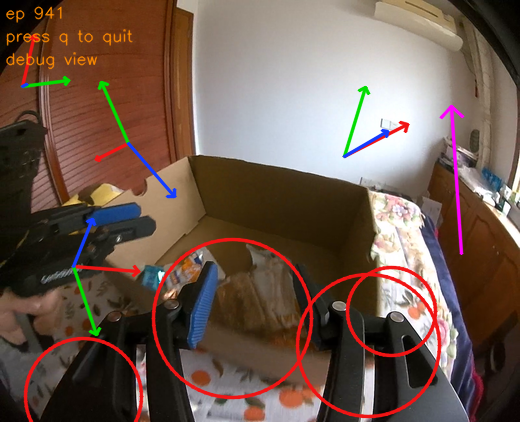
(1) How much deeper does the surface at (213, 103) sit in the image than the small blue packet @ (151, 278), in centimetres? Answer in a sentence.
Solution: The gap is 155.1 centimeters.
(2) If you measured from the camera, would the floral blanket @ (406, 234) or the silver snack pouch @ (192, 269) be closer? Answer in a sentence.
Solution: The silver snack pouch is nearer.
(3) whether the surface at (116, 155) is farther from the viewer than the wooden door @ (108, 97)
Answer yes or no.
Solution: Yes
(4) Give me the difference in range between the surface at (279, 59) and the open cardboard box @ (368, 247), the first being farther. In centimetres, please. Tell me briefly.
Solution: Something like 119.3 centimeters.
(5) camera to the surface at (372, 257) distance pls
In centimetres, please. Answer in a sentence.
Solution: Its depth is about 15.0 centimeters.
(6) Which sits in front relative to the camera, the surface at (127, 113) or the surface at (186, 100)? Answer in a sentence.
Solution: The surface at (127, 113) is closer.
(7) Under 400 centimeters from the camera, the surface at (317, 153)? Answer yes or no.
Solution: Yes
